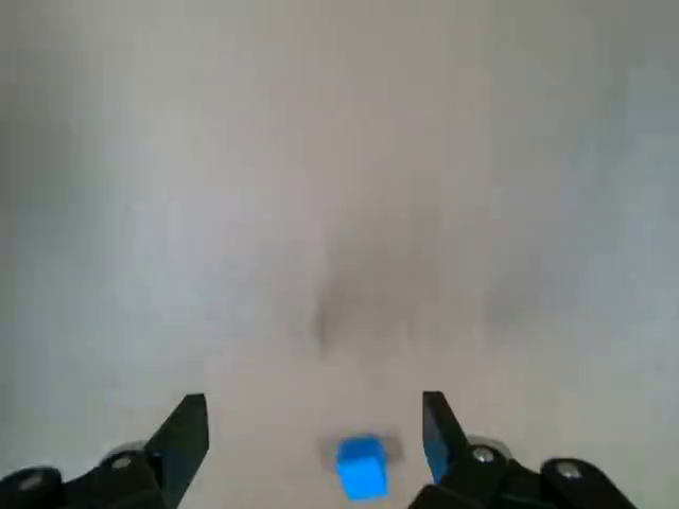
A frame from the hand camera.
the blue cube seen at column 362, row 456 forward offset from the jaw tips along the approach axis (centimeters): 4.9
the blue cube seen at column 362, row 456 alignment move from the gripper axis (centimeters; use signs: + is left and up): -1.9, -5.4
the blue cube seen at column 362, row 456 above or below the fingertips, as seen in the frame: below
